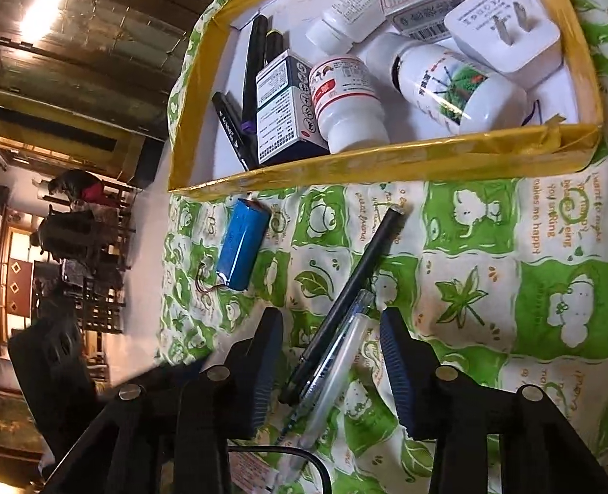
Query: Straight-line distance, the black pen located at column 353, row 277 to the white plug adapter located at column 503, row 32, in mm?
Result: 136mm
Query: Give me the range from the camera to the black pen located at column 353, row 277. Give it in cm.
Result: 15cm
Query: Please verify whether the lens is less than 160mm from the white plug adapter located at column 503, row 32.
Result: yep
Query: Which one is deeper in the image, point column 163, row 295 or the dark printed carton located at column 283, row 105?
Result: point column 163, row 295
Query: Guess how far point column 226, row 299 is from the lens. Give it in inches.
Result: 10in
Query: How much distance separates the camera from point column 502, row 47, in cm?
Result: 8cm
